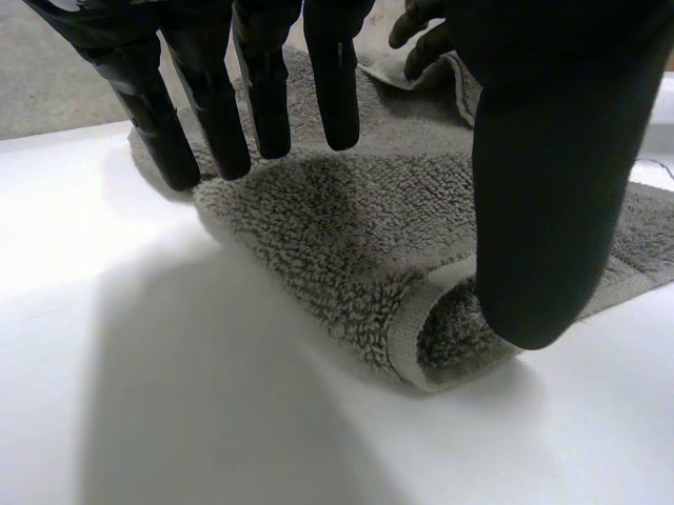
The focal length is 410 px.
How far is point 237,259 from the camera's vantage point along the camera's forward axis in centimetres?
37.6

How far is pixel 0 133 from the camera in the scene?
0.560m

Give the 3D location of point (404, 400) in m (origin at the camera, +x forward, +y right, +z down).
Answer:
(0.273, 0.044, 0.096)

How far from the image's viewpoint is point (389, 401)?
0.893 ft

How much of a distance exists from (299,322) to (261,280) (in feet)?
0.191

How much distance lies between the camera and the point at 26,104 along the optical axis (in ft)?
1.848

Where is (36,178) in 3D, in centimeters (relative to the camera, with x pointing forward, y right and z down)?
(46.5, -34.2, -8.8)

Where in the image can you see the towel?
(348, 233)

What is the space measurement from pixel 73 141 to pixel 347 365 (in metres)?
0.506

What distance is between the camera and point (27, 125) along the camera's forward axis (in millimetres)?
572

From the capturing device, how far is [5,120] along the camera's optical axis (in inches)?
22.00

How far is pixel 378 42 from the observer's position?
78.8 cm

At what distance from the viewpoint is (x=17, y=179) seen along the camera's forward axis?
0.460 metres
